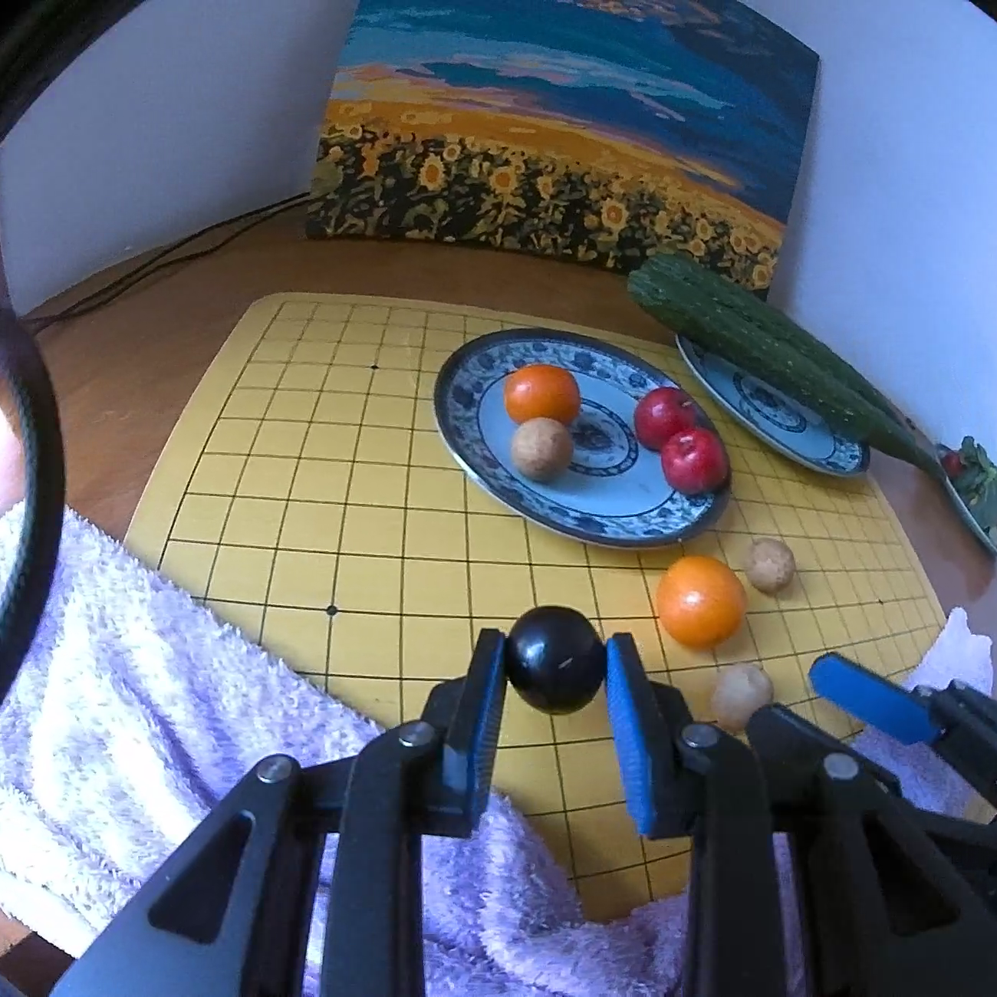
Suppose a depth sensor's output is colored so far things are bright and near things are dark. Which of the small brown fruit at x=542, y=448 or the dark round fruit at x=555, y=652 shows up brighter?
Answer: the small brown fruit
A crop window starts centred on the image; to bring it closer to the yellow grid board at x=308, y=486, should it slide right or left?
Answer: left
